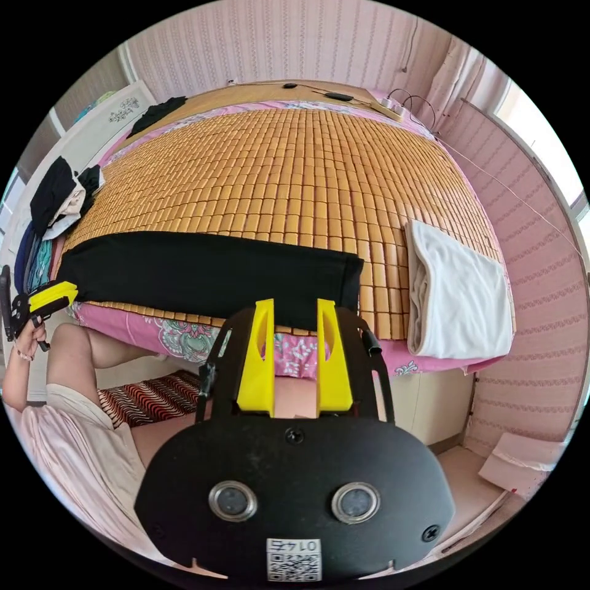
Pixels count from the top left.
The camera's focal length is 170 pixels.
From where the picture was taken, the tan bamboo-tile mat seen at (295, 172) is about 11.9 in away.
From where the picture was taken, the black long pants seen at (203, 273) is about 9.3 in away.
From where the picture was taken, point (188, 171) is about 12.8 in away.
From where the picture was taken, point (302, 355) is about 9.2 in away.
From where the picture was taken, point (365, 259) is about 10.0 in away.
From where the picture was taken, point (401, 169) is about 12.7 in away.
